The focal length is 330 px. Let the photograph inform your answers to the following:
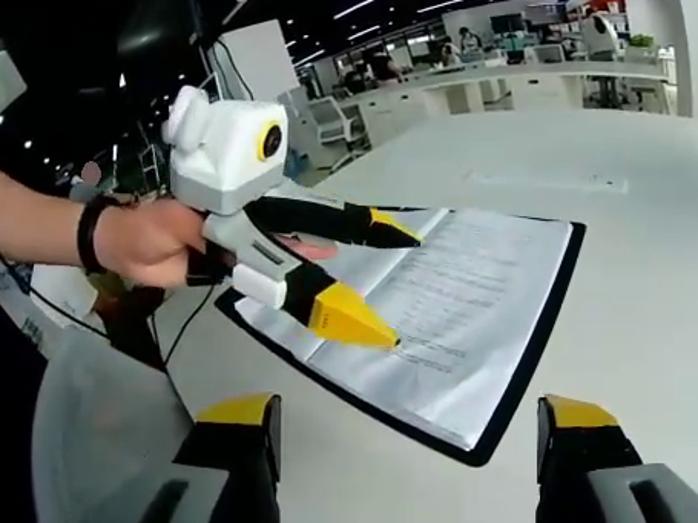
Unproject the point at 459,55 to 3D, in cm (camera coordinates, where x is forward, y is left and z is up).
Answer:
(441.9, -171.3, 348.9)

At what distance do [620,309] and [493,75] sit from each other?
2.542 metres

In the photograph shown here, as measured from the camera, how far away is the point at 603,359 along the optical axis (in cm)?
18.8

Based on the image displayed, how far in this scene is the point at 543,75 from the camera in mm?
1681

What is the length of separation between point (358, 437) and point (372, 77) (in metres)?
5.453

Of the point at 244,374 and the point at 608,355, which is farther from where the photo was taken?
the point at 244,374

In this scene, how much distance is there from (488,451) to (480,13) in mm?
6373

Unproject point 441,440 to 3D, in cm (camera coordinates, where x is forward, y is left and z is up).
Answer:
(20.1, -6.2, -13.0)

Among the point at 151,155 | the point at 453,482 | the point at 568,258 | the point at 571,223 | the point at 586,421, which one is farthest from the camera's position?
the point at 151,155

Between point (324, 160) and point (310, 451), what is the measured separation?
12.428ft

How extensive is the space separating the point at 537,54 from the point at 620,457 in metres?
3.654

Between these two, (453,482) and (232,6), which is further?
(232,6)

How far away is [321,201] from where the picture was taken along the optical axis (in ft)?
0.803

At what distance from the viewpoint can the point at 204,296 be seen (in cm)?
56.1

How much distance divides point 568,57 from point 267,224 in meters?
5.038

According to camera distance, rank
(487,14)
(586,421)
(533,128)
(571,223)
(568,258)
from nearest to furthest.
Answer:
(586,421) < (568,258) < (571,223) < (533,128) < (487,14)

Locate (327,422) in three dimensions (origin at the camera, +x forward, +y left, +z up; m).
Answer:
(0.255, 0.023, -0.138)

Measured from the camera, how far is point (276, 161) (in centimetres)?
21.4

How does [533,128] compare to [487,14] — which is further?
[487,14]

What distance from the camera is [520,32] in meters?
3.959

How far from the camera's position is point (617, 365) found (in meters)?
0.177

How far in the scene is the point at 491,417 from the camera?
0.197 m

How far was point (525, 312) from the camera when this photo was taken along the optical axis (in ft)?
0.844
